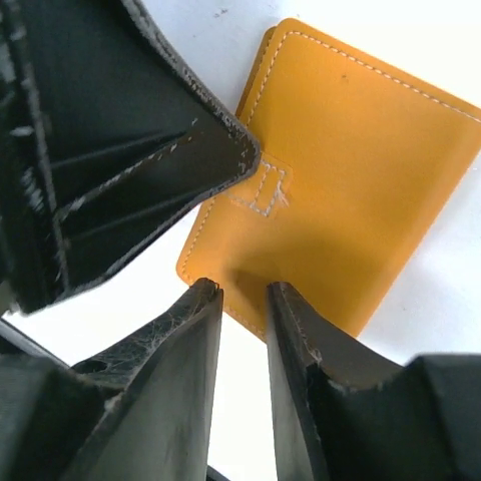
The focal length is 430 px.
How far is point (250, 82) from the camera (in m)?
0.150
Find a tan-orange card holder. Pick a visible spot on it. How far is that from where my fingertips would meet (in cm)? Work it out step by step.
Where the fingertips would meet: pixel (242, 291), depth ≈ 14.9 cm
Tan-orange card holder: pixel (372, 139), depth ≈ 13.6 cm
Forward = object depth - fingertip depth = 13.6 - 14.9 = -1.3 cm
Right of the fingertips ≈ 4.1 cm
Down from the fingertips ≈ -4.9 cm
Straight-line distance = √(forward² + right² + down²) = √((-1.3)² + 4.1² + (-4.9)²) = 6.5 cm
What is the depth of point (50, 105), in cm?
8.4
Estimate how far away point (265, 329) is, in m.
0.170
